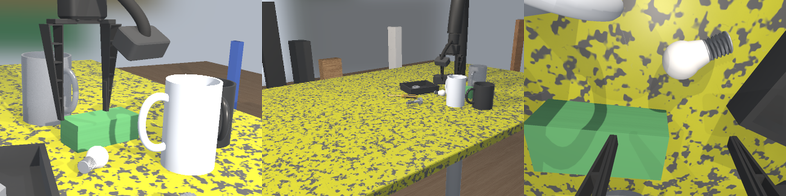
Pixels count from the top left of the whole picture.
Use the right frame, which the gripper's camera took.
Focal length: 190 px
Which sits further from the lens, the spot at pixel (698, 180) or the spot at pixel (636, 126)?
I think the spot at pixel (698, 180).
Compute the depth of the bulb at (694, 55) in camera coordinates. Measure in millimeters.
It's 126mm away.
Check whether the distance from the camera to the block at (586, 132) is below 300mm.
Yes
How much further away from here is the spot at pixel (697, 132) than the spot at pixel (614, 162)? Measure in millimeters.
Something like 35mm.
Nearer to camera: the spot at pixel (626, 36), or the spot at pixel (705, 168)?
It looks like the spot at pixel (626, 36) is nearer.
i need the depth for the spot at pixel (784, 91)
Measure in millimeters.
The spot at pixel (784, 91) sits about 164mm away.
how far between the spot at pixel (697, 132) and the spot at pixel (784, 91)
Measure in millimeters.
They're about 84mm apart.
